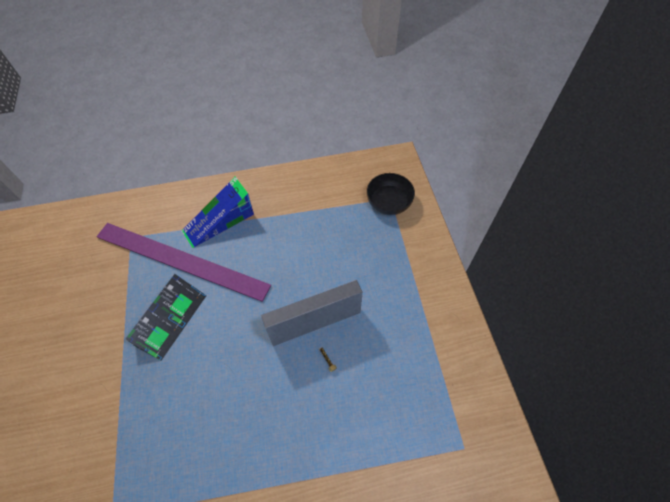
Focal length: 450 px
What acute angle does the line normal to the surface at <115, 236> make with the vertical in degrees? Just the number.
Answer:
0
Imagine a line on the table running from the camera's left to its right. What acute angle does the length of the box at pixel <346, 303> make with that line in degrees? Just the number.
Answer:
22
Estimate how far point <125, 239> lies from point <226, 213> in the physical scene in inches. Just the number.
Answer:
6.7
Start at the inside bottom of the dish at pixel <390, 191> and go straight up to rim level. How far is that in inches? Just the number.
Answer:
0.9
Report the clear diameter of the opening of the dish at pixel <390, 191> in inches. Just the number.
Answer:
3.0
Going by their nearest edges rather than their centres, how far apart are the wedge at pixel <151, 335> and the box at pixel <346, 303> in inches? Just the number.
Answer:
4.4
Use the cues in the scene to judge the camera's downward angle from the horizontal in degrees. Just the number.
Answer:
60
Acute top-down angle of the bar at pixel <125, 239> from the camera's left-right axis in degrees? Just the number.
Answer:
22
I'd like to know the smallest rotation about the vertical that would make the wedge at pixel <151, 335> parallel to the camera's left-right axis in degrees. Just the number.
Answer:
64
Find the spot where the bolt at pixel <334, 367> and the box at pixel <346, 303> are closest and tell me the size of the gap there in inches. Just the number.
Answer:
1.1
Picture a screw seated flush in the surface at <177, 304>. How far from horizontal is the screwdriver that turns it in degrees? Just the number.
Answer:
54
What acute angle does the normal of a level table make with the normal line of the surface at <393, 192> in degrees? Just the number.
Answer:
0
